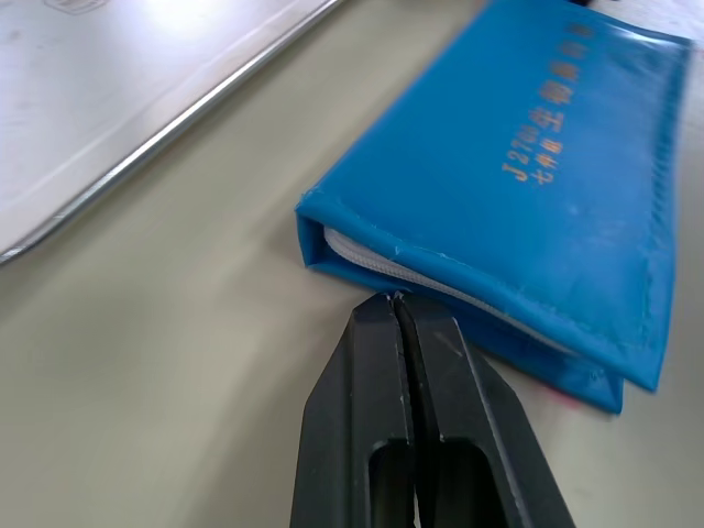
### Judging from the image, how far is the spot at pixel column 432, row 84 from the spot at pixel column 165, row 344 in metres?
The distance is about 0.104 meters.

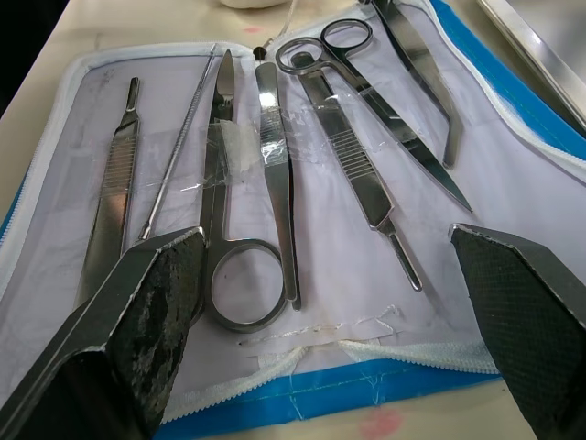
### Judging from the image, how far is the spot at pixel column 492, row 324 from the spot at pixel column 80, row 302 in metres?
The distance is about 0.102 meters.

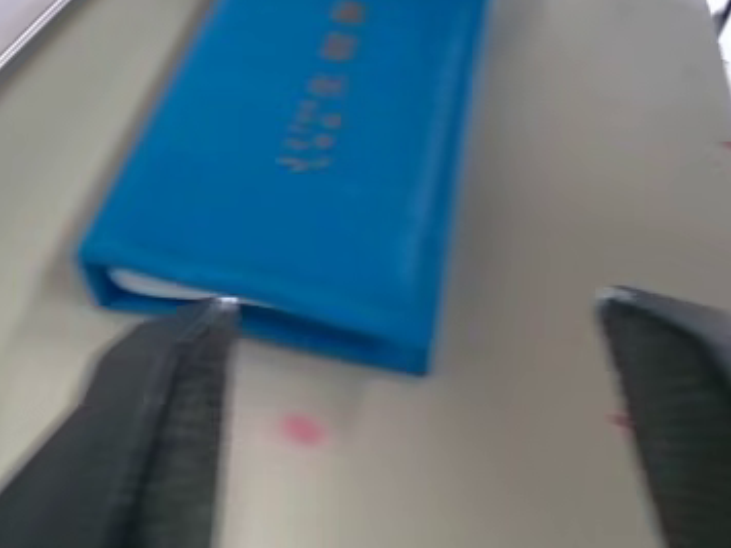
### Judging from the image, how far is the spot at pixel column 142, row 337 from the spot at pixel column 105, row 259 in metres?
The distance is about 0.105 meters.

